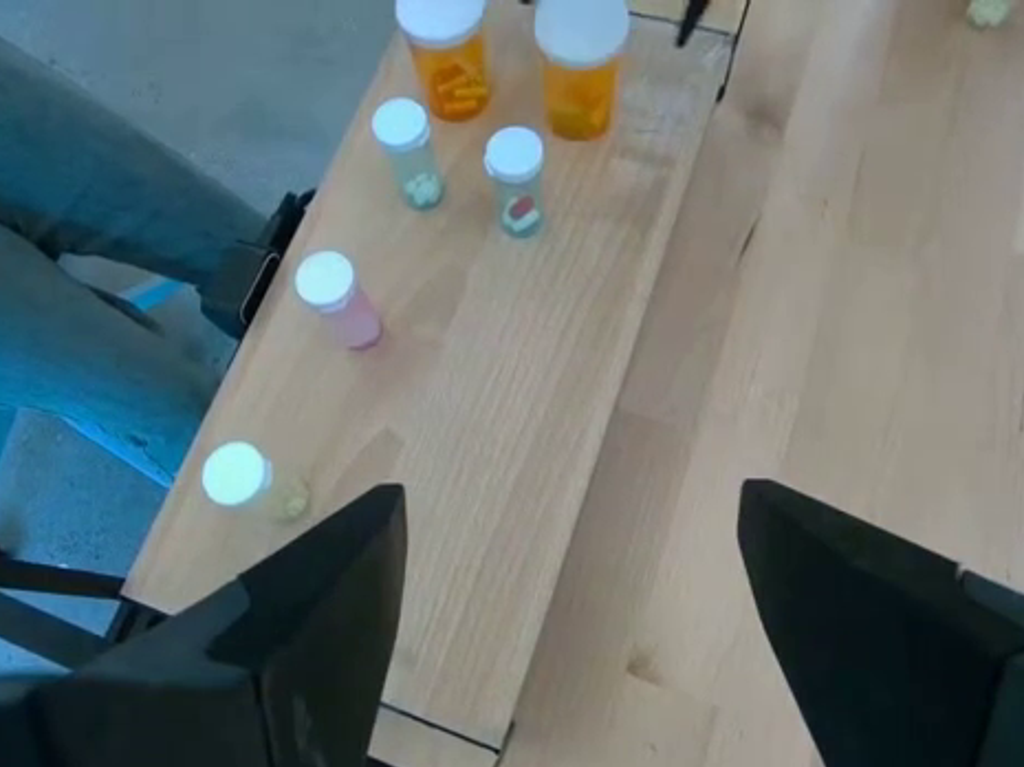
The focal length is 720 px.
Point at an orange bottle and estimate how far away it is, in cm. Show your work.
Position in the image: (452, 56)
Edges: (416, 61), (486, 56)
Apparent size = √((486 − 416)² + (61 − 56)²) = 70 px
Real size ≈ 3.7 cm
Distance = focal length × real size / apparent size = 720 × 3.7 / 70 = 38.1 cm
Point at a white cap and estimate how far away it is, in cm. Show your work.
Position in the image: (236, 466)
Edges: (207, 495), (260, 455)
Apparent size = √((260 − 207)² + (495 − 455)²) = 66 px
Real size ≈ 2.7 cm
Distance = focal length × real size / apparent size = 720 × 2.7 / 66 = 29.5 cm
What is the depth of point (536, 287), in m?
0.38
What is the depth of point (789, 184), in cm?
43.4
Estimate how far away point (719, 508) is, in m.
0.38
